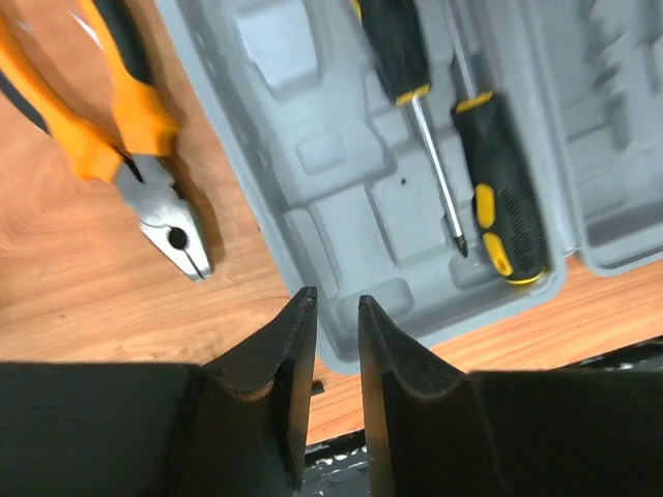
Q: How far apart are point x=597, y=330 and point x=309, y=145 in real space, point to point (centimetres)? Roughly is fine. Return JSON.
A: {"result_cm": 18}
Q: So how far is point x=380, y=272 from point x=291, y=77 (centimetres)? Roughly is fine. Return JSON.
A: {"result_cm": 10}
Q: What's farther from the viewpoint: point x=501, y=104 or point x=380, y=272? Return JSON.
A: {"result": "point x=380, y=272"}
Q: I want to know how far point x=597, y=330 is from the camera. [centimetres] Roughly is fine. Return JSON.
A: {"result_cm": 22}
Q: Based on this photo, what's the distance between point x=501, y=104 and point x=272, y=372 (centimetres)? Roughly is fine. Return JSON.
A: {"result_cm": 15}
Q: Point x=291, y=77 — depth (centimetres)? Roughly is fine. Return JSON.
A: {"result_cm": 17}
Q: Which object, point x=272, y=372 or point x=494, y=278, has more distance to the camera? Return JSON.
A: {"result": "point x=494, y=278"}
